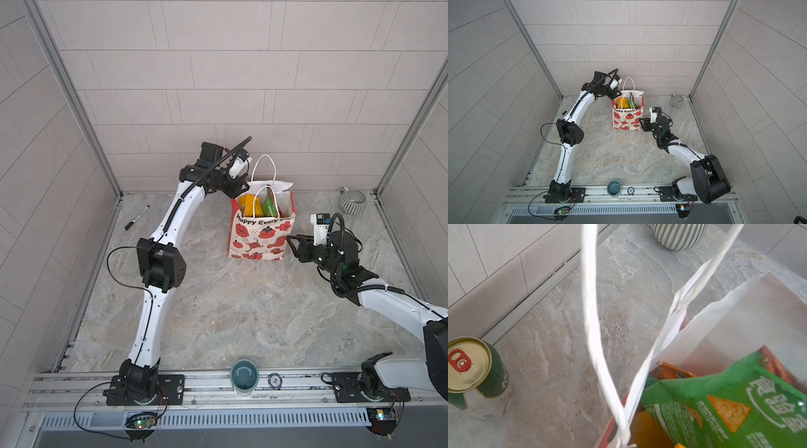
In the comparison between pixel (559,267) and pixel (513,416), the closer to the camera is pixel (513,416).
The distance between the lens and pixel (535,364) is 13.2 inches.
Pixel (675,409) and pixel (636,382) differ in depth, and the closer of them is pixel (636,382).
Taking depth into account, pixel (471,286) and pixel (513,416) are 6.8 inches apart.
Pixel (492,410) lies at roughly 9.7 inches from the camera.
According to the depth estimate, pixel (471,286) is 11.0 inches from the camera.
